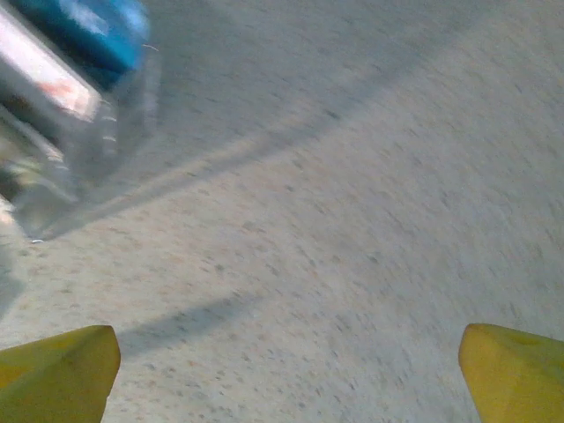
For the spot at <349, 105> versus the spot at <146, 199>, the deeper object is the spot at <349, 105>.
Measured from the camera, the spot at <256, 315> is 8.4 in away.
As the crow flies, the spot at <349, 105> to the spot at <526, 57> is 6.4 in.
